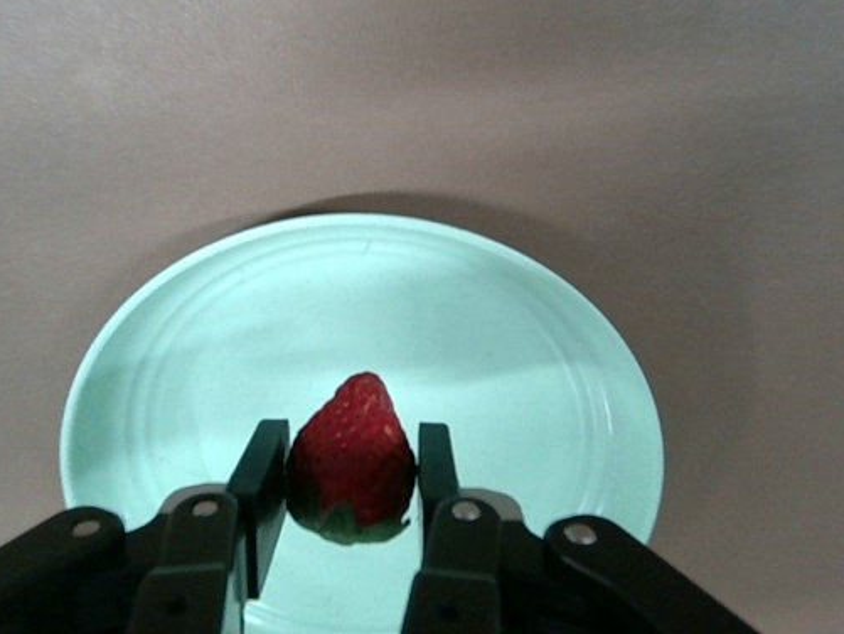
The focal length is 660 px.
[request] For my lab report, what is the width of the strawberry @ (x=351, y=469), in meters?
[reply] 0.028 m
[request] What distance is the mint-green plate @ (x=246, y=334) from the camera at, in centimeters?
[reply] 21.5 cm
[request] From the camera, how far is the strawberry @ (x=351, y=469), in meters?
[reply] 0.140 m
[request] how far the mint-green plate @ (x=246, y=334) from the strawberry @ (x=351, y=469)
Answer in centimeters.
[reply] 8.7 cm
